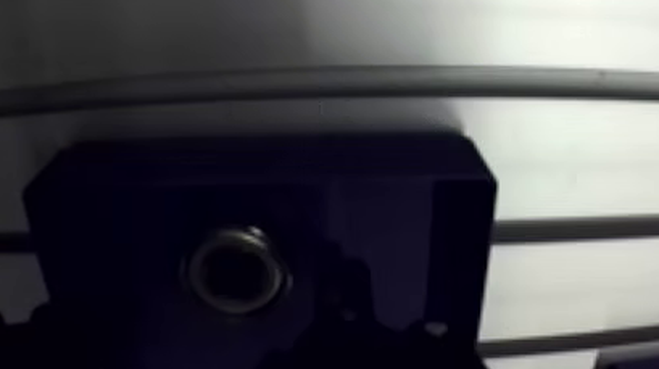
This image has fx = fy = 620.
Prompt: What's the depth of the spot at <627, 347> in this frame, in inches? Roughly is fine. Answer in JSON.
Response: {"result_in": 9}

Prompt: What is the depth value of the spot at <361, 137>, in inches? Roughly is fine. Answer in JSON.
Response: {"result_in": 7}

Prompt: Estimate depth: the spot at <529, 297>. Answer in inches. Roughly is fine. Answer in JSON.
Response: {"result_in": 8}

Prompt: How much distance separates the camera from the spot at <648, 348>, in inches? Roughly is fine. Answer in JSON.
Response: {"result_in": 9}

